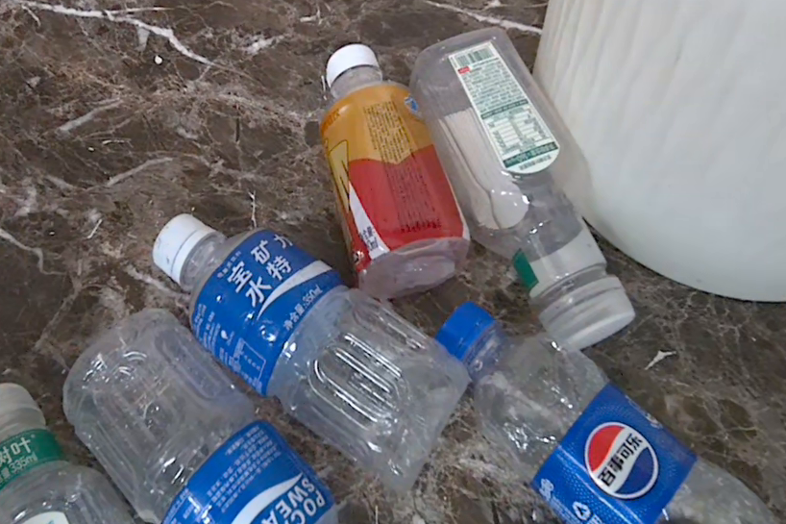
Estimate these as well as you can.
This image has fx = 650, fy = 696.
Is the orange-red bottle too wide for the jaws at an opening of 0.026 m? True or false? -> True.
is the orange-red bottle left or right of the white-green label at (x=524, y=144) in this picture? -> left
